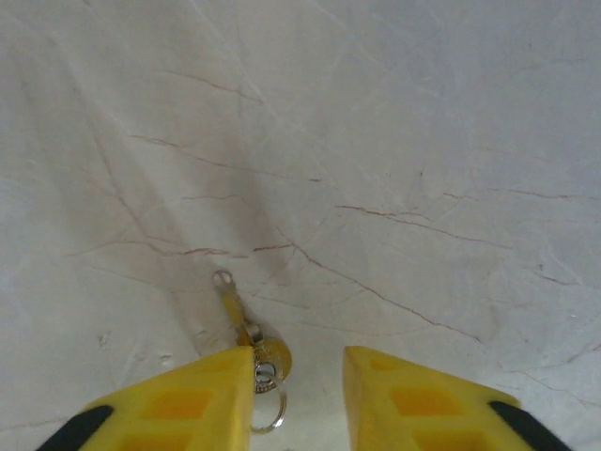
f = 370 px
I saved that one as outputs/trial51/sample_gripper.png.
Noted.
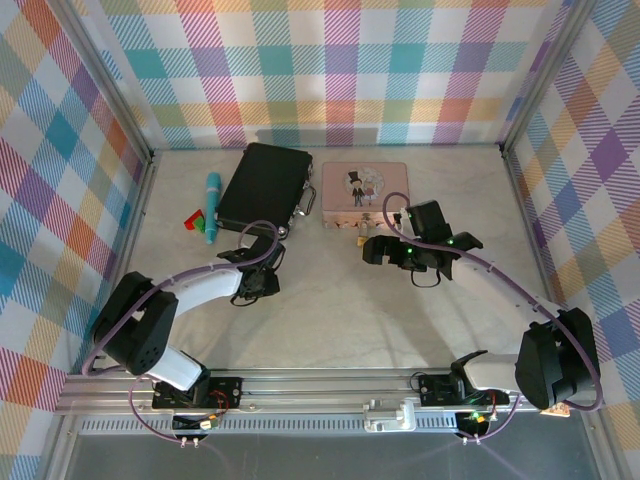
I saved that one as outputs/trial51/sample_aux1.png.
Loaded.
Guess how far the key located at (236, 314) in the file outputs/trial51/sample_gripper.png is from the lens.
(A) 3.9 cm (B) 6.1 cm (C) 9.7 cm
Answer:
(C)
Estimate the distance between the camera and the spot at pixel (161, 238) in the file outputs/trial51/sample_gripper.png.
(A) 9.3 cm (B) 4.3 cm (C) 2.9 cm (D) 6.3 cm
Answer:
(A)
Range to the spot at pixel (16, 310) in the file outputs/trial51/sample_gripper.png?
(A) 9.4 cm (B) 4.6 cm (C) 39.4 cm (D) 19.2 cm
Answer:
(A)
